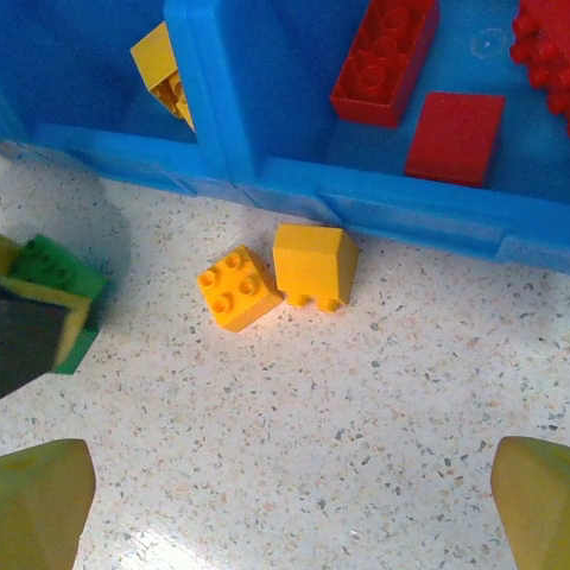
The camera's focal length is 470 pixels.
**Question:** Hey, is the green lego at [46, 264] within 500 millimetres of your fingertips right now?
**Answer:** yep

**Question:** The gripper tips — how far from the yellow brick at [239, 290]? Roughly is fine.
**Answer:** 140 millimetres

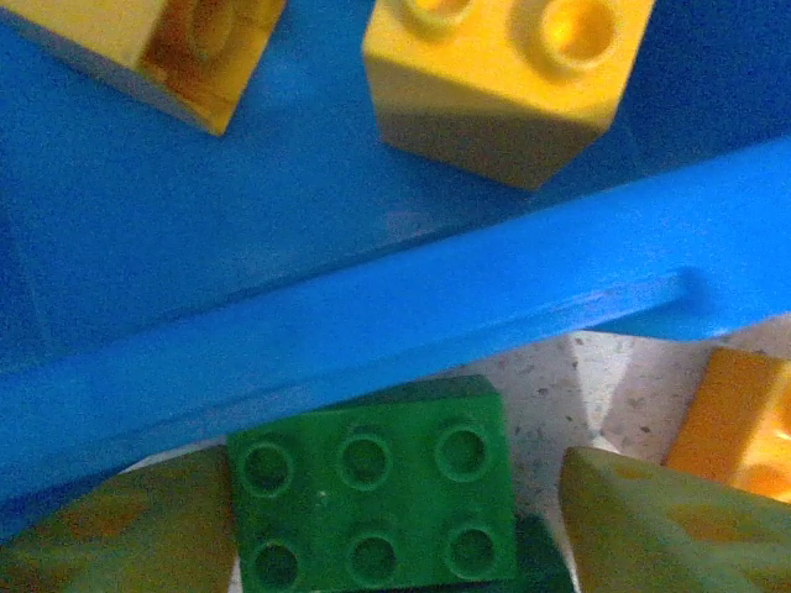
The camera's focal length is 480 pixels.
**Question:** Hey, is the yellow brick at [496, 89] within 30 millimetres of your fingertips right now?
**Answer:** nope

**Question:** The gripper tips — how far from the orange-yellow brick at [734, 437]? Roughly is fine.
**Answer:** 59 millimetres

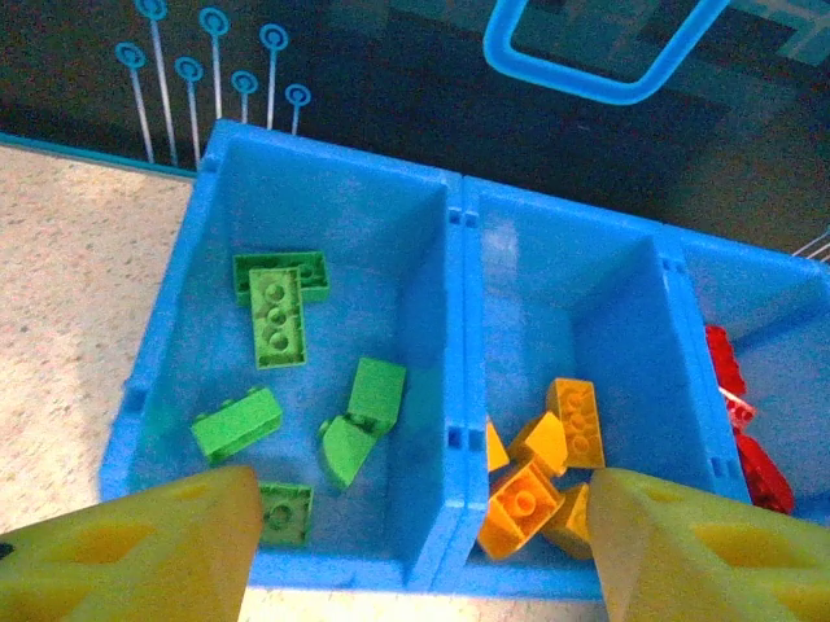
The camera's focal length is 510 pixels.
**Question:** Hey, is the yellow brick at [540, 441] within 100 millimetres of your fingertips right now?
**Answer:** nope

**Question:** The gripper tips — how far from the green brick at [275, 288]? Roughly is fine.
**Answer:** 266 millimetres

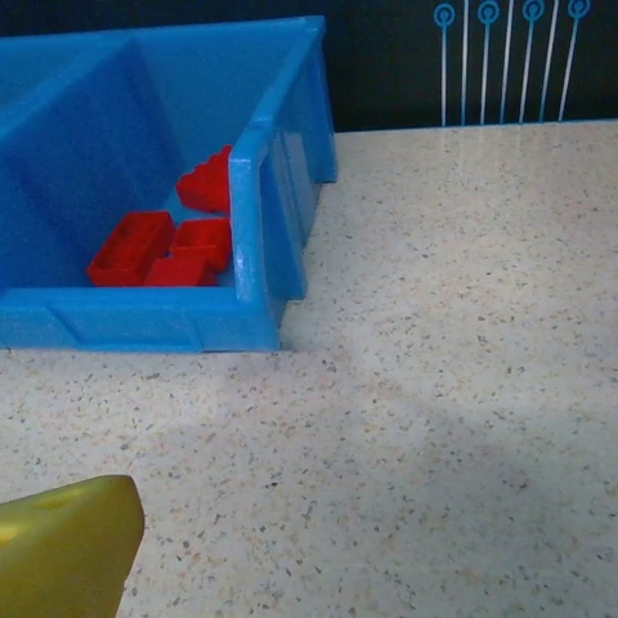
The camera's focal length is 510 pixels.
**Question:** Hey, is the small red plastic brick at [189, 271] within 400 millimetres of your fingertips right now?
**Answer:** yep

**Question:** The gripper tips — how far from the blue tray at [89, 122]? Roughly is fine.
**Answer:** 324 millimetres

